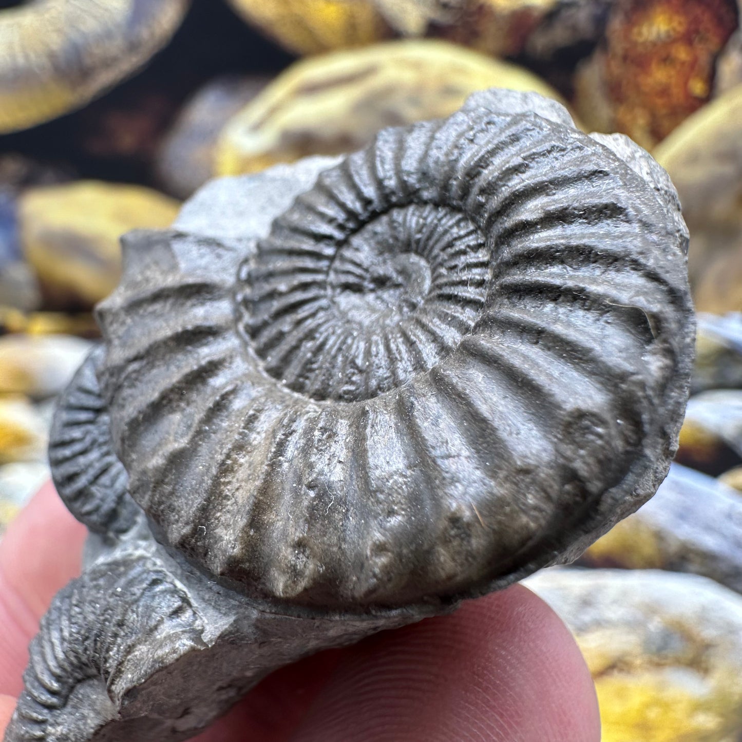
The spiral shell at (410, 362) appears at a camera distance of 60 mm.
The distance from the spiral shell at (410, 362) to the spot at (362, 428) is 5 mm.
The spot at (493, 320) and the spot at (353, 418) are 10 mm apart.
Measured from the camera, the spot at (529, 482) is 55 mm away.
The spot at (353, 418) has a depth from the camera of 59 mm.
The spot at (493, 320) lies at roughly 58 mm from the camera.
